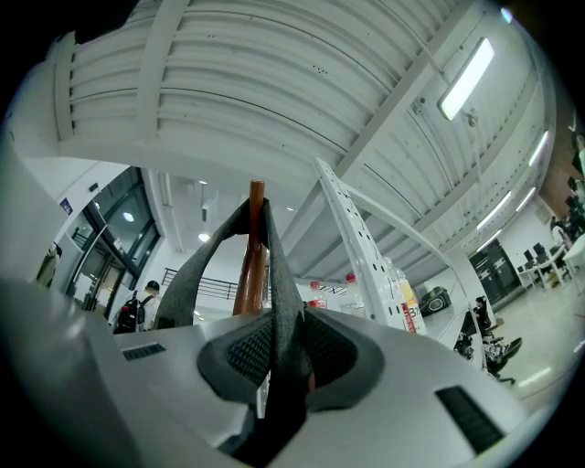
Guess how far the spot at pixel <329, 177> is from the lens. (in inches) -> 13.0 inches
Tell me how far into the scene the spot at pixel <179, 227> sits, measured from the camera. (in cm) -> 401.1 centimetres
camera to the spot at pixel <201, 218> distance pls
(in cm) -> 382.7 centimetres
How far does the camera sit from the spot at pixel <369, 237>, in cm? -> 21.6 centimetres
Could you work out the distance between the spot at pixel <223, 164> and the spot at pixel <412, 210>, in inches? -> 101.8 inches
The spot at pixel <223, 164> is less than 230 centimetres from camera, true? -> yes
